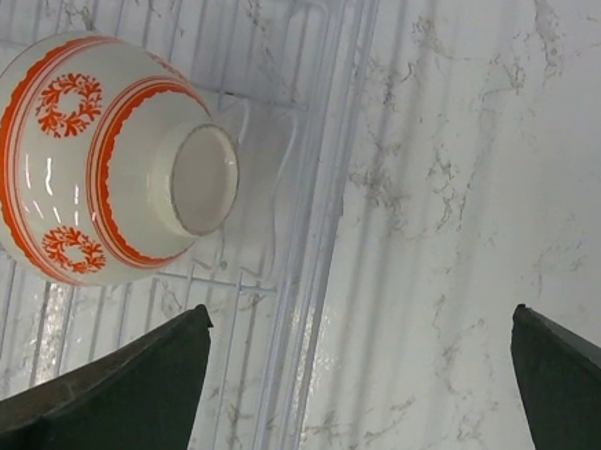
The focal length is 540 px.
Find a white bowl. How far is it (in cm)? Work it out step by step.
Position in the image: (106, 164)
Opposite edges: (19, 57), (167, 263)
Apparent size = sqrt((167 - 19)^2 + (263 - 57)^2) = 254 px
Real size: about 9.7 cm
Depth = focal length * real size / apparent size = 540 * 9.7 / 254 = 20.6 cm
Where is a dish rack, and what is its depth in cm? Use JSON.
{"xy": [259, 7], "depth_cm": 32.5}
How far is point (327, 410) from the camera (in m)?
0.345
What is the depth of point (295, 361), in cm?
34.0
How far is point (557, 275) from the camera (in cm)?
36.7
